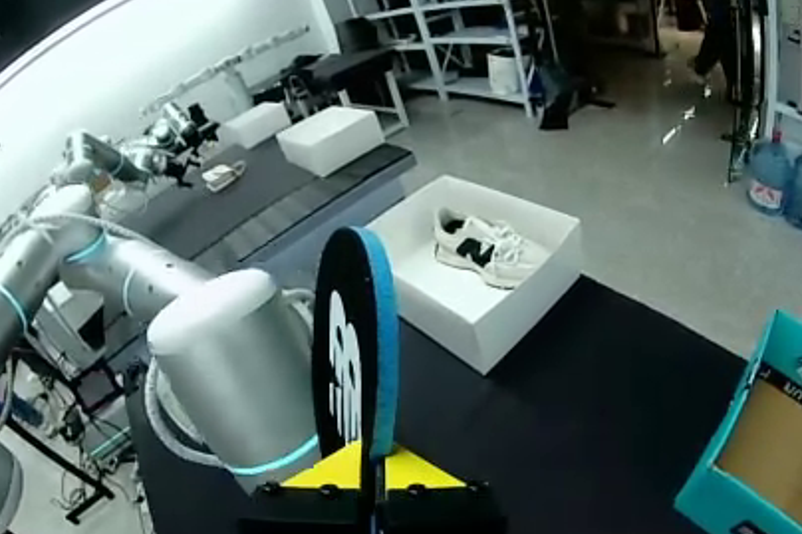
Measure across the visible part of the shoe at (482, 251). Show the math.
True size ~ 10.8 cm
Edge pixels: (475, 269), (496, 222)
Apparent size = sqrt((496 - 475)**2 + (269 - 222)**2) = 51 px
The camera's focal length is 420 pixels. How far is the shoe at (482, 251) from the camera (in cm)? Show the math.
Distance from the camera = focal length * true size / apparent size = 420 * 10.8 / 51 = 88.9 cm
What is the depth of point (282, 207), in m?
1.46
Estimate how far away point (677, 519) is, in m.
0.40
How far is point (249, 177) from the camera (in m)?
1.83
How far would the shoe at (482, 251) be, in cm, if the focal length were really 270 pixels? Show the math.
Distance from the camera = focal length * true size / apparent size = 270 * 10.8 / 51 = 57.2 cm
